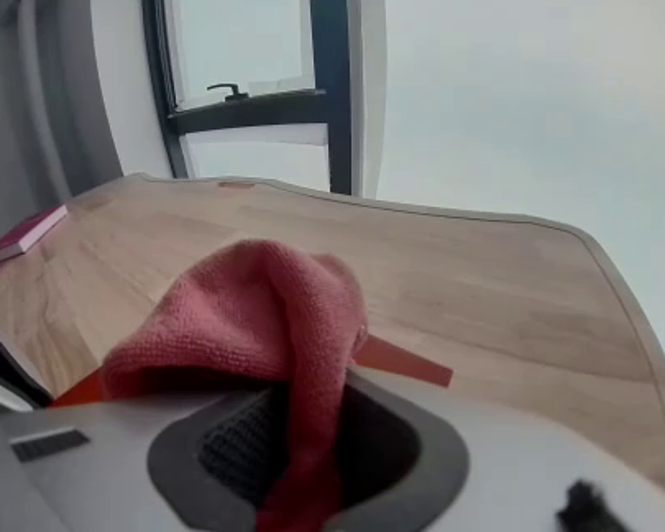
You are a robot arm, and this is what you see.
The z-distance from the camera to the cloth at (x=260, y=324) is 3 in.
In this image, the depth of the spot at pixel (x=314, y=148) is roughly 32 in.
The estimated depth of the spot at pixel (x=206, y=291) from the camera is 3 in.
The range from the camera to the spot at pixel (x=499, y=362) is 6 in.
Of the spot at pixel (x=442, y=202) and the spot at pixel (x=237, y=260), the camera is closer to the spot at pixel (x=237, y=260).
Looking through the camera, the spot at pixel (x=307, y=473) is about 3 in away.
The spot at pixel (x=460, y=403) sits 3 in from the camera.
